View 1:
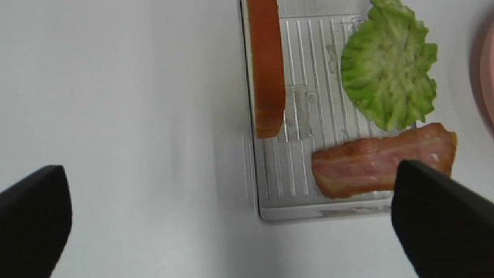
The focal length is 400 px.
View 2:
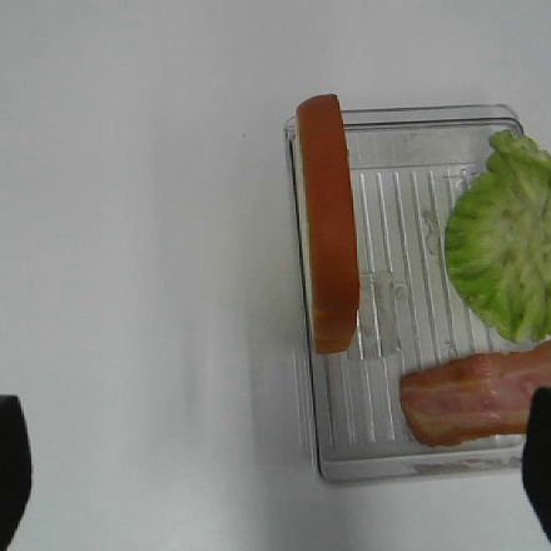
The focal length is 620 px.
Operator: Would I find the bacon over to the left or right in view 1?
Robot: right
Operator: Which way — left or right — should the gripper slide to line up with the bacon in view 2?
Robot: right
